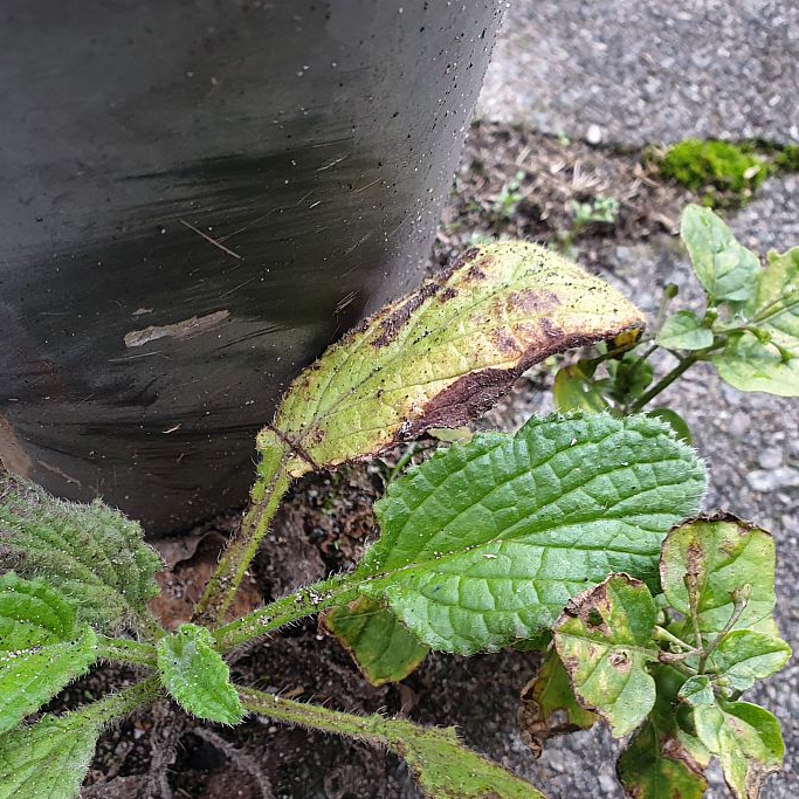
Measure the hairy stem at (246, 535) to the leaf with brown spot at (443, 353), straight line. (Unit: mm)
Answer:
Looks like 59 millimeters.
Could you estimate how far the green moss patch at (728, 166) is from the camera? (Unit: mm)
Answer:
About 391 millimeters from the camera.
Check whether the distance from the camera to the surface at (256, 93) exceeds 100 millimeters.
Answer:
Yes
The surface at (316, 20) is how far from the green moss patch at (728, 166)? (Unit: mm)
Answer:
About 214 millimeters, straight-line.
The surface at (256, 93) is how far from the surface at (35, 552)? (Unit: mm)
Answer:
About 95 millimeters.
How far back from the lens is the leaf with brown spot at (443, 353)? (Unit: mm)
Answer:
The depth is 274 millimeters.
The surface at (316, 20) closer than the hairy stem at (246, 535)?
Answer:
Yes
